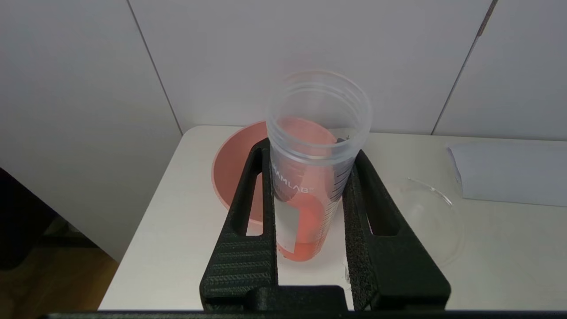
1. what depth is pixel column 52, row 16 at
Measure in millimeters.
around 339 millimeters
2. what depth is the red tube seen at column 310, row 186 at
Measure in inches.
around 4.1 inches
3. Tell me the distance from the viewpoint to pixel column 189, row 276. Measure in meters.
around 0.315 meters
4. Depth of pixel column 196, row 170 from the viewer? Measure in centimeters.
around 41.2 centimeters
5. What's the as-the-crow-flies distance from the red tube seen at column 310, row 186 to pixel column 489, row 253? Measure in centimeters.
around 31.3 centimeters
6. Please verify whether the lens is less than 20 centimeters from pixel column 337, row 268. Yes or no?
no
